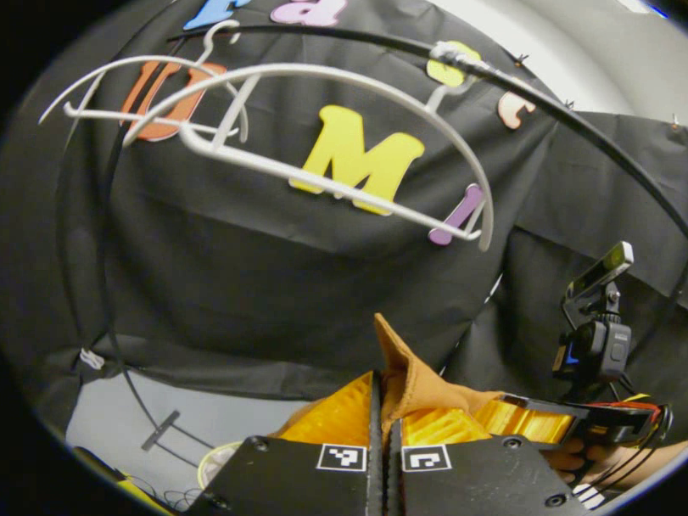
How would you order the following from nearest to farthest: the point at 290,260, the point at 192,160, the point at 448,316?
the point at 192,160 → the point at 290,260 → the point at 448,316

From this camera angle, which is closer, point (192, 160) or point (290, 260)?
point (192, 160)

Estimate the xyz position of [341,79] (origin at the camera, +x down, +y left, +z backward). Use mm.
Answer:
(-131, 7, -141)

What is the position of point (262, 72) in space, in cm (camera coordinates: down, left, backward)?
(-12.1, 5.4, -11.9)

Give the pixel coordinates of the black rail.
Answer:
[587,132]

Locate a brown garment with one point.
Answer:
(413, 375)

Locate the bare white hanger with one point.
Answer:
(330, 118)

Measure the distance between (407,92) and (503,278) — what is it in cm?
92.4

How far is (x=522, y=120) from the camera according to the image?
2.404ft

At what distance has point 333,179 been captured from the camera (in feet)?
2.54

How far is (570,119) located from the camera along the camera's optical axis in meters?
0.15

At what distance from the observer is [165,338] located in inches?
34.54

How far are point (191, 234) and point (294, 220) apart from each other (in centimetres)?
33.0

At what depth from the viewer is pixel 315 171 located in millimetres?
751

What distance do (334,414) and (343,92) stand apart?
32.72 inches

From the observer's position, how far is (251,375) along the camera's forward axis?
1.08m

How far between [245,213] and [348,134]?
0.39 meters

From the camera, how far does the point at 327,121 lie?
68.4cm

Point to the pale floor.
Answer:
(186, 419)

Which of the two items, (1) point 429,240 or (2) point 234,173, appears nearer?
(2) point 234,173

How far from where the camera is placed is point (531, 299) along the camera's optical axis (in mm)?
840
